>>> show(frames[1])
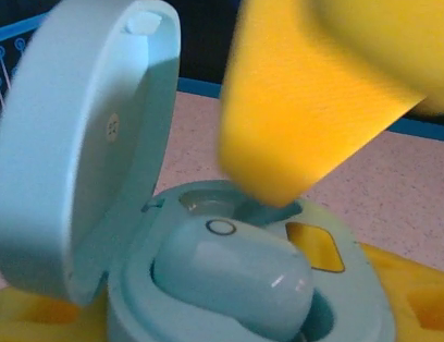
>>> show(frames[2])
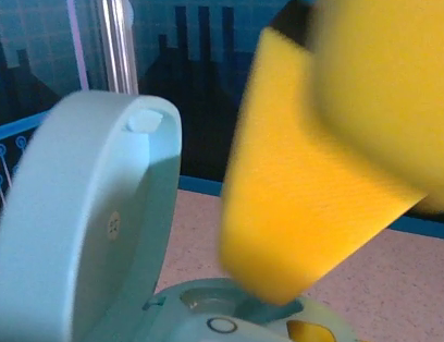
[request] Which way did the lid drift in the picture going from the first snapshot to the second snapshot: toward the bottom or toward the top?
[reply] toward the bottom
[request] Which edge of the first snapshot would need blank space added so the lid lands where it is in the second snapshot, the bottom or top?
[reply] top
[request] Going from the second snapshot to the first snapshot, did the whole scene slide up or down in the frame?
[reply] up
